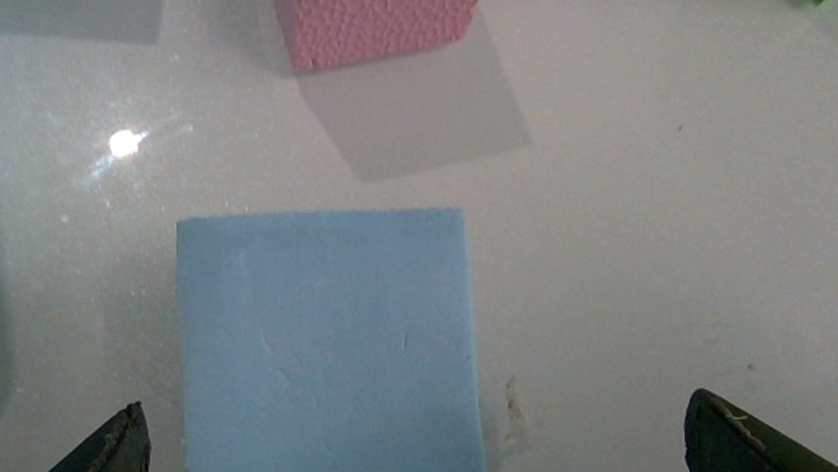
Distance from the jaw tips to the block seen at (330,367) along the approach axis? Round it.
2 cm
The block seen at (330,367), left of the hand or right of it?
left
